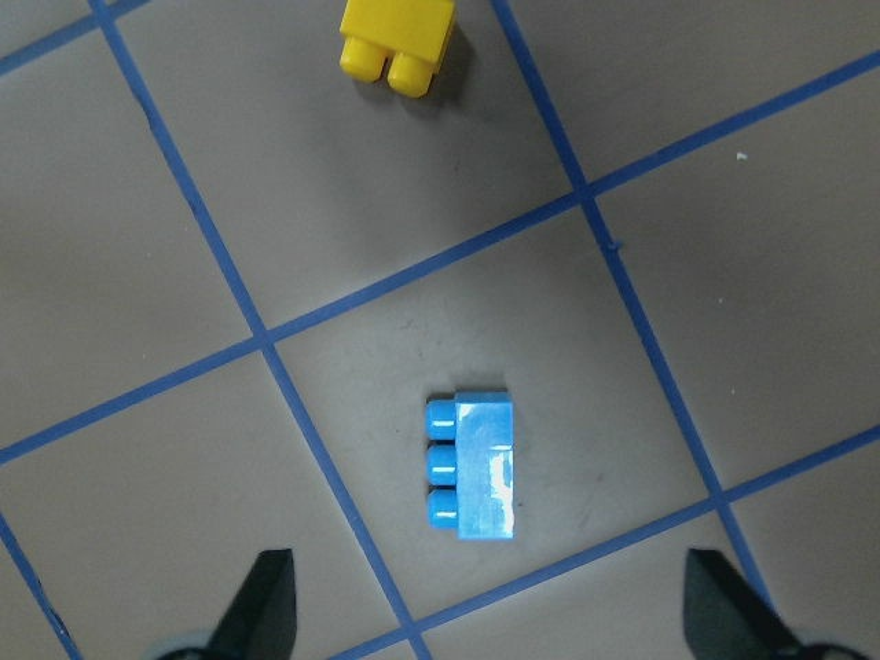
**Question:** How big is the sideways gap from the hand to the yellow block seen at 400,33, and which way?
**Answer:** left by 40 millimeters

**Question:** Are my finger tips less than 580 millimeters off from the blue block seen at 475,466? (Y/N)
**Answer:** Y

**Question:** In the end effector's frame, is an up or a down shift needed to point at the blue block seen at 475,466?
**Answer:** down

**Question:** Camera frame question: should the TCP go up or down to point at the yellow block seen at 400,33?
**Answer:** up

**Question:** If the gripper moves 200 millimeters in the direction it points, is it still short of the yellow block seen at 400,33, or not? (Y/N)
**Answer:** Y

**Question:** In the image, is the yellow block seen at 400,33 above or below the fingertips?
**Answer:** above

